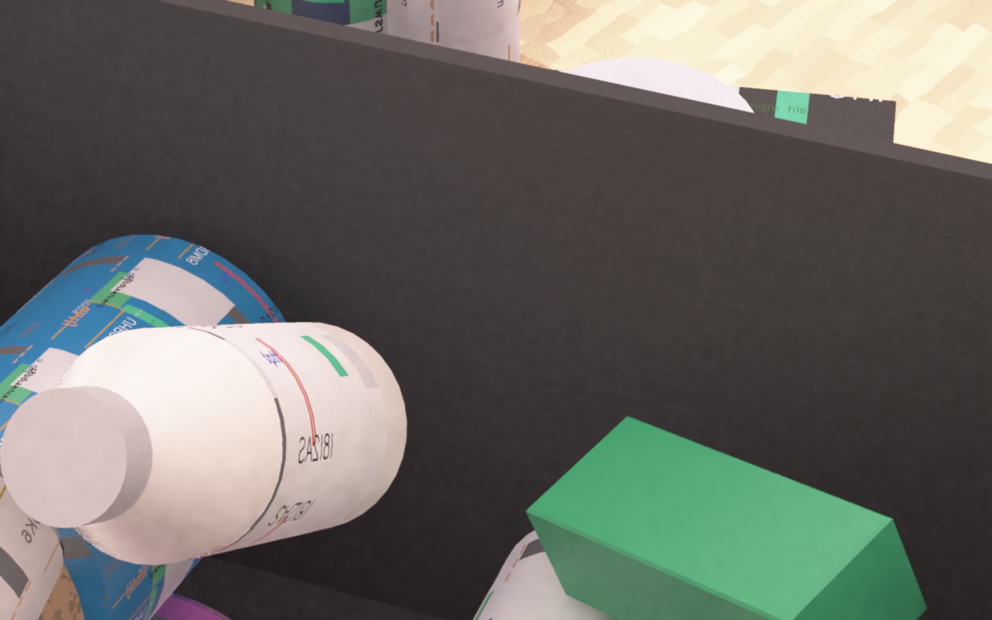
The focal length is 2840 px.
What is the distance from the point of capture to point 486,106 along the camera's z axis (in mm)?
750

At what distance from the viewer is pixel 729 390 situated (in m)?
0.786

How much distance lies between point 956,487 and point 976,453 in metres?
0.015

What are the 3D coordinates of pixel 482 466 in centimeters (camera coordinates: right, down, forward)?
(-0.4, 4.6, 84.0)

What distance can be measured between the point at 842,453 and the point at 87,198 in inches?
9.02

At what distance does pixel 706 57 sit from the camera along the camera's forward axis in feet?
7.008

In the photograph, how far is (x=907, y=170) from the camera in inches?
28.23

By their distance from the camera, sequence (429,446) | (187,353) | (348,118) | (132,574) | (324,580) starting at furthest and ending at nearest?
(324,580) → (429,446) → (348,118) → (132,574) → (187,353)

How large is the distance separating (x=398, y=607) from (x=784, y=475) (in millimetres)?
153

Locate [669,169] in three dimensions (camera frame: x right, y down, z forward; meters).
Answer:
(0.045, -0.037, 0.743)

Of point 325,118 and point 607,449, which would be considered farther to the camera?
point 325,118

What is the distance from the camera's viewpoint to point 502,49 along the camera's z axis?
101.4 cm

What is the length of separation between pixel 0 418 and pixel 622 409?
7.36 inches

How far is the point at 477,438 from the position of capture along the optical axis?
0.832 m

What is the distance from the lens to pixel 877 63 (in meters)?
2.131

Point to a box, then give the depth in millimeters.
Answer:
(714, 539), 681 millimeters

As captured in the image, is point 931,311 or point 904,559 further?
point 931,311

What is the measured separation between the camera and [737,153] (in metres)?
0.732
